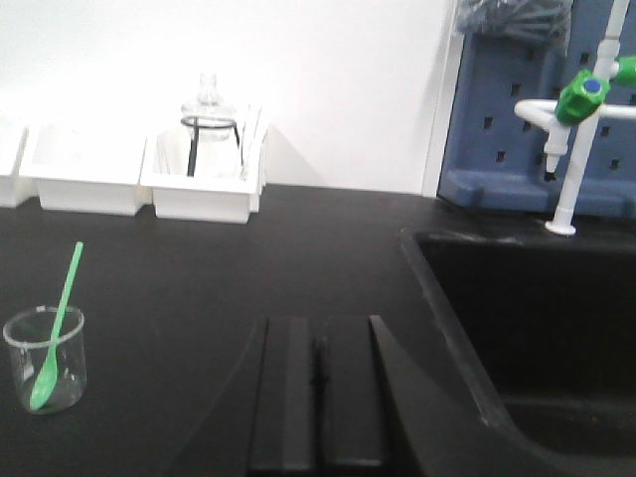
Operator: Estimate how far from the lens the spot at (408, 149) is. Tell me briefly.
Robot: Maybe 89.4 centimetres.
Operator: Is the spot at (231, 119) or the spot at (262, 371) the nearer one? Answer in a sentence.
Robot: The spot at (262, 371) is closest.
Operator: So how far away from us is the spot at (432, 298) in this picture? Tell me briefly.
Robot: Approximately 54.8 centimetres.
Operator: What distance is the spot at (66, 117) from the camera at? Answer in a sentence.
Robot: It's about 76.6 centimetres away.
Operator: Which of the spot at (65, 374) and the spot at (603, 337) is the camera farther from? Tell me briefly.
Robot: Looks like the spot at (603, 337).
